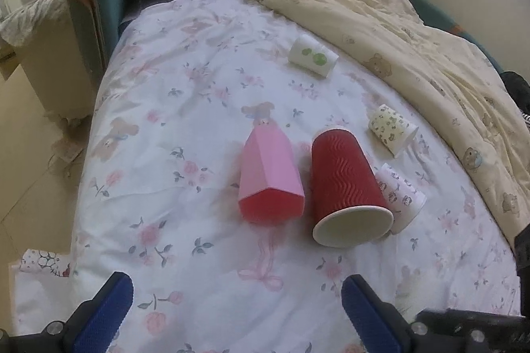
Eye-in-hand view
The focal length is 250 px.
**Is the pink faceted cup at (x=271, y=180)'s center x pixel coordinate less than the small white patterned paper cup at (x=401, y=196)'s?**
Yes

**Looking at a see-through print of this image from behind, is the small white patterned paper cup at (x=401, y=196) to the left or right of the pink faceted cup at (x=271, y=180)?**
Left

